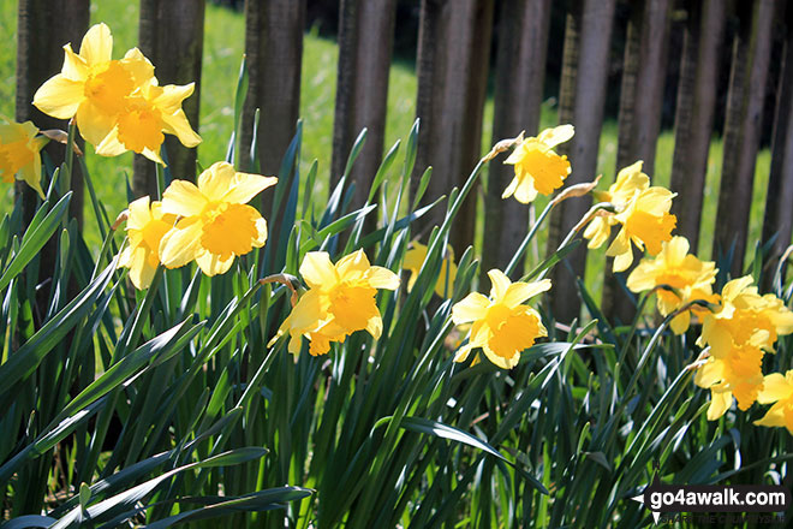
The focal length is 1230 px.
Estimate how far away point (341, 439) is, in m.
1.18
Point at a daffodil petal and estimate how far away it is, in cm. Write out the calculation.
Pixel: (59, 97)
Opposite edges: (34, 102), (82, 93)
Span in the image = sqrt((82 - 34)**2 + (102 - 93)**2) = 49 px
True span ~ 4.0 cm
Distance from the camera = focal length * true span / span in the image = 1230 * 4.0 / 49 = 100.4 cm
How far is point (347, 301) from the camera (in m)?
0.98
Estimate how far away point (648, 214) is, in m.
1.13
